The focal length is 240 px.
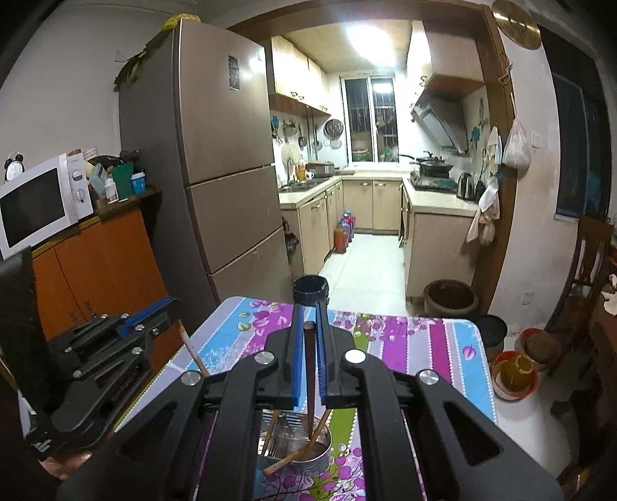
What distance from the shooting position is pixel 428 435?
0.047 metres

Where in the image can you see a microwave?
(35,204)

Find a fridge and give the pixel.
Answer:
(216,162)

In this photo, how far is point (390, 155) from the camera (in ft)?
10.194

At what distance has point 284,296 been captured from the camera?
143.2 cm

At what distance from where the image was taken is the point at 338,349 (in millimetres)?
88

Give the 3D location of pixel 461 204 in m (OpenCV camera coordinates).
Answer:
(1.062, -0.358, 1.398)

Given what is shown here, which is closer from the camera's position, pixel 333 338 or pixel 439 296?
pixel 333 338

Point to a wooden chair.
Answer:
[590,254]

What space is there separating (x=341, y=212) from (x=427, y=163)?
1305 mm

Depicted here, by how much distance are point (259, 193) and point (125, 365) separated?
1.067 metres

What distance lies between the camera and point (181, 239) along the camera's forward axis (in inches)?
34.03

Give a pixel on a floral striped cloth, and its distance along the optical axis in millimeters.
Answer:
(405, 339), 528 millimeters

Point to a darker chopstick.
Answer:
(309, 374)

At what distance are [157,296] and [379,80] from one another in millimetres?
3580

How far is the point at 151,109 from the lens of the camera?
0.662 meters

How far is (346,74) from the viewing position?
2.631 meters

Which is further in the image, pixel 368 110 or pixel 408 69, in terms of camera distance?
pixel 368 110

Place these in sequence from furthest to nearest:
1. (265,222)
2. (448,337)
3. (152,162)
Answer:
1. (265,222)
2. (152,162)
3. (448,337)

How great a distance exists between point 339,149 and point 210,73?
2743 millimetres

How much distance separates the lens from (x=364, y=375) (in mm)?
69

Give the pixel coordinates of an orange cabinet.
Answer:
[96, 262]

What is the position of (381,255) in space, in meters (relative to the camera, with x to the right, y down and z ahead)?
(0.799, 0.010, 2.576)
